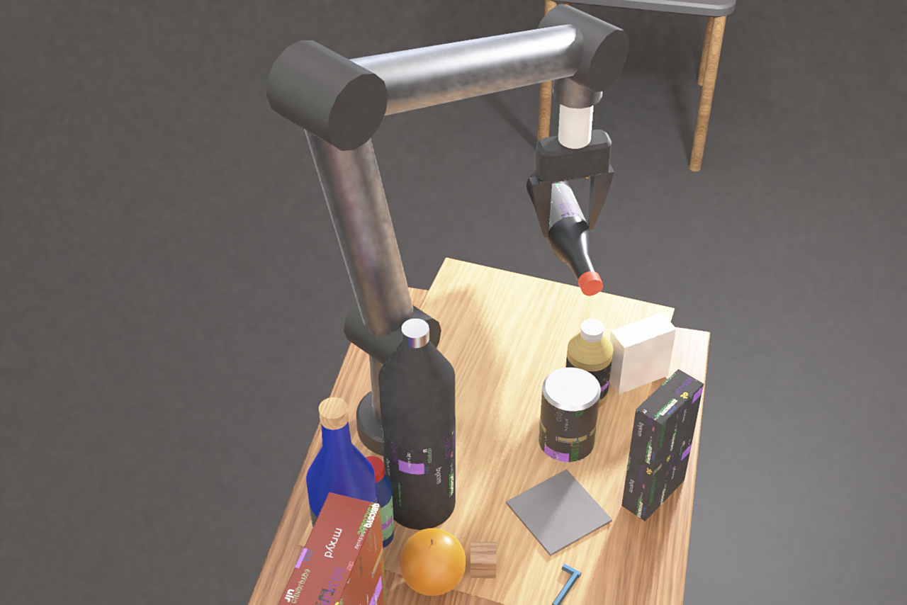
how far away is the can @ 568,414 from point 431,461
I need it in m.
~0.20 meters.

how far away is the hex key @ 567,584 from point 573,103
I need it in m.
~0.60 meters.

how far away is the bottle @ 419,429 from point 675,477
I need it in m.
~0.36 meters.

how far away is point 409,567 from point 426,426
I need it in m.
~0.17 meters.

